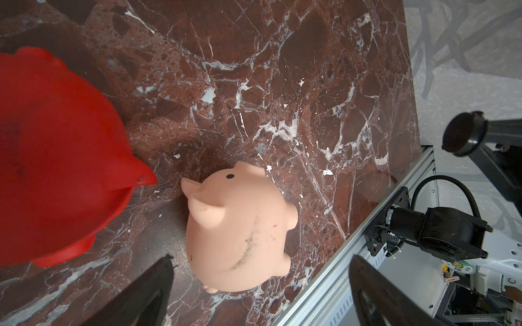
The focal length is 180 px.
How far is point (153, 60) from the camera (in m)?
0.19
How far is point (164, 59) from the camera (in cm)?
19.8
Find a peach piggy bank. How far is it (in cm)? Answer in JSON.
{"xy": [242, 218], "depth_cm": 15.0}
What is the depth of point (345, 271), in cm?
38.5
